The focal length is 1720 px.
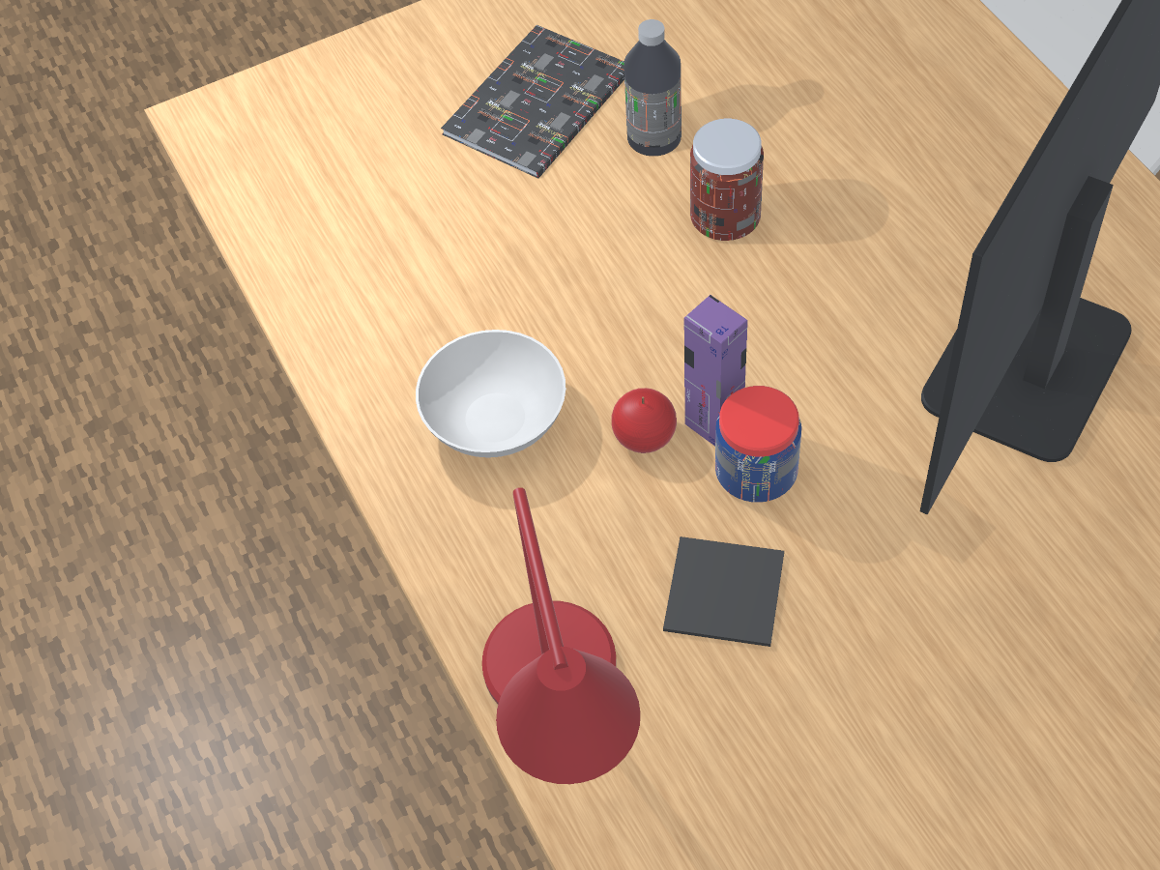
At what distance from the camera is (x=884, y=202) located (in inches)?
80.06

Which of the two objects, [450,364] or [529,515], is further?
[450,364]

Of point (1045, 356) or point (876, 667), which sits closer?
point (876, 667)

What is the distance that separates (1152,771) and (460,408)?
0.801 metres

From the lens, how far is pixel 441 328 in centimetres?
196.5

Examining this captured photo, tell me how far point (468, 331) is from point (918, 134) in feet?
1.988

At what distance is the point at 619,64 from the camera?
85.48 inches

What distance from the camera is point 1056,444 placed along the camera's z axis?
5.968ft

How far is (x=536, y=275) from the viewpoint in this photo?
2.001m

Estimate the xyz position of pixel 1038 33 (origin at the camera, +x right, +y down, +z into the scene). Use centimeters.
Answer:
(74.9, -65.6, 281.4)

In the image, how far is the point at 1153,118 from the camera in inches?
106.09

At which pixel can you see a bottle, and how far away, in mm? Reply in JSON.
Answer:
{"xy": [652, 92], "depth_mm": 2007}

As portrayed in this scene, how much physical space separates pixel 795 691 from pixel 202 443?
1.600 meters

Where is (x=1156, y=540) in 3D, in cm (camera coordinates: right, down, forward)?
(58.8, 10.8, 175.9)

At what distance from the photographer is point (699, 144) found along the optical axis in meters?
1.930

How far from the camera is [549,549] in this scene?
179.3cm

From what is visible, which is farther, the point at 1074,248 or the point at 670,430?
the point at 670,430

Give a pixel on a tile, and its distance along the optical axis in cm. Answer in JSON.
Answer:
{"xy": [724, 591], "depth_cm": 174.7}

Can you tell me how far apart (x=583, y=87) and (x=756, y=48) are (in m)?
0.230
